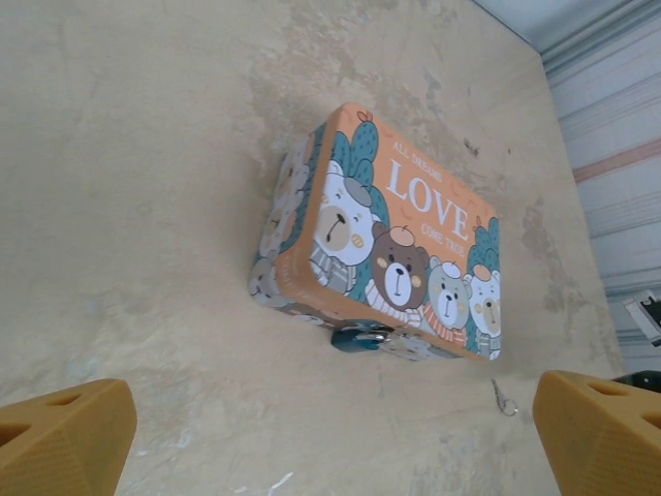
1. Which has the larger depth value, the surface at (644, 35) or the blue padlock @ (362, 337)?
surface at (644, 35)
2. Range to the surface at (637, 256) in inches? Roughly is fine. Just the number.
27
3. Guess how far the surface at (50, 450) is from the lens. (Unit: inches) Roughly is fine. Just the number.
3
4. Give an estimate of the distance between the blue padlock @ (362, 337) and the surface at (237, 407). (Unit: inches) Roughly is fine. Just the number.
4
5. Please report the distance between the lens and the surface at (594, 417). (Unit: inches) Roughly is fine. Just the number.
3
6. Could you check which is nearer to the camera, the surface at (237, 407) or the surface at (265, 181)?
surface at (237, 407)
